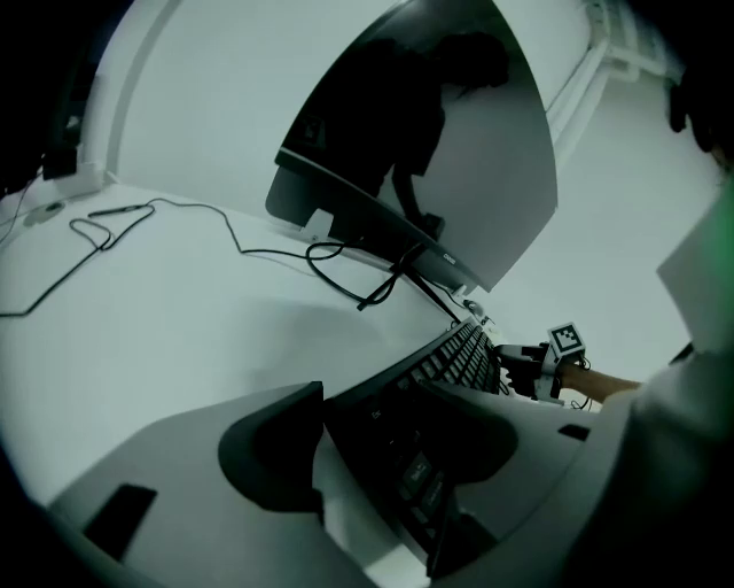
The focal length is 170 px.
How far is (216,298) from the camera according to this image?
0.383 feet

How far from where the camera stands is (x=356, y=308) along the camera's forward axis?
0.219 metres

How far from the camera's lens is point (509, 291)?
2.385 ft

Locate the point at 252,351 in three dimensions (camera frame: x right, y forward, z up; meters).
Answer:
(-0.084, 0.108, -0.041)

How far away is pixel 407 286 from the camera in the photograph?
0.387 meters

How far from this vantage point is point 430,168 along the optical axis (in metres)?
0.178

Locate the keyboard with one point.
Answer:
[460,356]

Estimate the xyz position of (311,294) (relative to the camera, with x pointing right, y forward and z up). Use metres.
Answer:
(-0.065, 0.190, 0.000)

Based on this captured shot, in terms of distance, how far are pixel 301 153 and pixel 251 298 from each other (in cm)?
14.2

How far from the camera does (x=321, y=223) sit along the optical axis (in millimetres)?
276

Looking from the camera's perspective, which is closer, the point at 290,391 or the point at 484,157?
the point at 290,391

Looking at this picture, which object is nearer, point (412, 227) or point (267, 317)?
point (267, 317)

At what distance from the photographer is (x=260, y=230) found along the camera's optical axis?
0.225 meters

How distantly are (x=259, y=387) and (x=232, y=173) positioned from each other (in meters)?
0.287

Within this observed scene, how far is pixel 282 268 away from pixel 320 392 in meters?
0.159

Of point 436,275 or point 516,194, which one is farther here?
point 436,275

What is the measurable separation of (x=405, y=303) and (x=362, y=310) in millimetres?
116

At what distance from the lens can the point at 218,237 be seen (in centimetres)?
16.4
